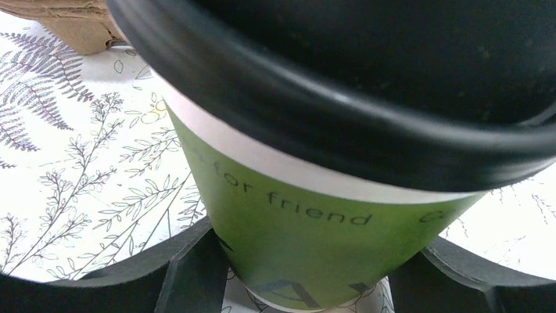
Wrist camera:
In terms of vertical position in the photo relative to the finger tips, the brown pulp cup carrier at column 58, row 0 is further up.
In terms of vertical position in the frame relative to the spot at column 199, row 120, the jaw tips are further down.
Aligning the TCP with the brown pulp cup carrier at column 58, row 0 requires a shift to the left.
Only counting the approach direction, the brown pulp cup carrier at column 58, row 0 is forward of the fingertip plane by 0.077 m.
